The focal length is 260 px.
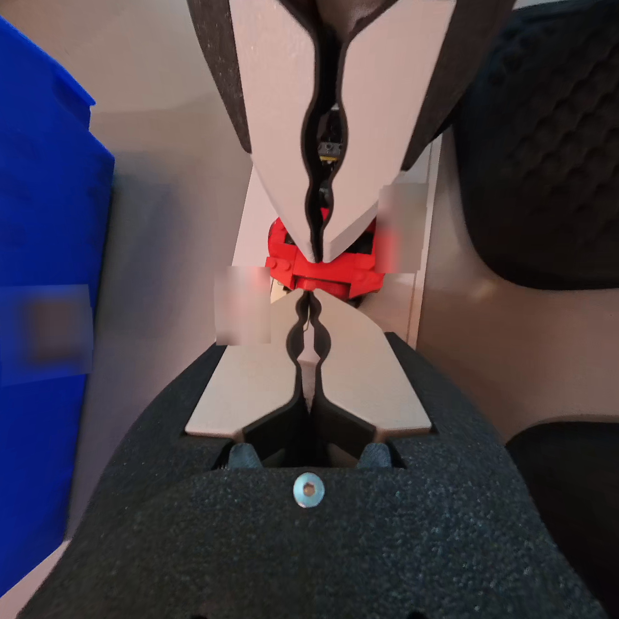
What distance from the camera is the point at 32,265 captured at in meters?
0.139

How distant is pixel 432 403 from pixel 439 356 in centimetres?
10.0

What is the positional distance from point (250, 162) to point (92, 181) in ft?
0.349

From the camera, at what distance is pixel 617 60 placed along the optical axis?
0.152 m

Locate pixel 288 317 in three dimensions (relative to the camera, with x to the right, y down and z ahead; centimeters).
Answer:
(-0.8, 0.3, 10.4)

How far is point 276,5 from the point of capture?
0.074m

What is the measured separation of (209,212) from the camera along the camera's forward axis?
0.189 meters

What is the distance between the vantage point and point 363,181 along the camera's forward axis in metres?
0.099

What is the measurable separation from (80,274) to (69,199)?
0.046m

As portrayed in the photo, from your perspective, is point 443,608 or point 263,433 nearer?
point 443,608

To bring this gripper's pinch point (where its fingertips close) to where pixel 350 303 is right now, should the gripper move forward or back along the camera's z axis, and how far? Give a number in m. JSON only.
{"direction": "forward", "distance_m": 0.019}

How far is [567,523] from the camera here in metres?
0.124

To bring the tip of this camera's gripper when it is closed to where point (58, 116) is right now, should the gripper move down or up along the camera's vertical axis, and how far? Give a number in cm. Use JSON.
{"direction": "up", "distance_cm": 10.2}

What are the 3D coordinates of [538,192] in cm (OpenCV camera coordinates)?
(13.0, -6.6, 14.7)

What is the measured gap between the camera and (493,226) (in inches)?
6.00

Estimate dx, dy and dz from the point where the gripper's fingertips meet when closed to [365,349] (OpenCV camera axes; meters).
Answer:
(0.019, 0.022, -0.056)

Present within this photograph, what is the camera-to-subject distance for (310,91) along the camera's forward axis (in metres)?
0.084

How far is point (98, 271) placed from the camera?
0.183 meters

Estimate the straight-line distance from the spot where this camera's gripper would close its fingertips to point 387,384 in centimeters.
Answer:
7.9

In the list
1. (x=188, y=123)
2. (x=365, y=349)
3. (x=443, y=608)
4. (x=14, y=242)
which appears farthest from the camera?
(x=188, y=123)

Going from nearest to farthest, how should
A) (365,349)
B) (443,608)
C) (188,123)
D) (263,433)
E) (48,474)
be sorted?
(443,608), (263,433), (365,349), (48,474), (188,123)

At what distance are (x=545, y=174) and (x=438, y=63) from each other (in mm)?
123

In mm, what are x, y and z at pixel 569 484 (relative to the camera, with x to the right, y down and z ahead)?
(127, 86, 127)

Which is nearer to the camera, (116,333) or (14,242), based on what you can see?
(14,242)

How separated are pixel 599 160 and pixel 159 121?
0.294 meters

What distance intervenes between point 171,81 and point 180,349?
214 mm

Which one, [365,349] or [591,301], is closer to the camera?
[365,349]
